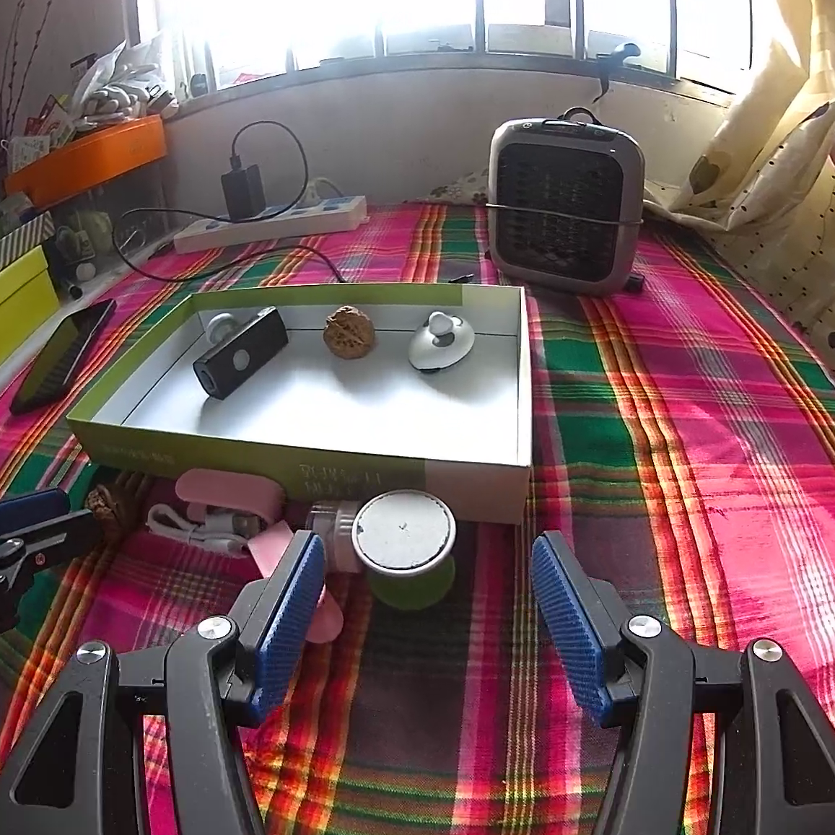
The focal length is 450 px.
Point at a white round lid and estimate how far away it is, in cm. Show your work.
Pixel: (405, 531)
Edge pixels: (352, 532), (455, 532)
Size in the image = 455 − 352 = 103 px
Physical size ≈ 3.4 cm
Depth = focal length × physical size ÷ size in the image = 450 × 3.4 ÷ 103 = 14.9 cm
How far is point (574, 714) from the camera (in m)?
0.116
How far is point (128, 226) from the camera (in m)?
0.526
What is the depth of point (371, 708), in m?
0.124
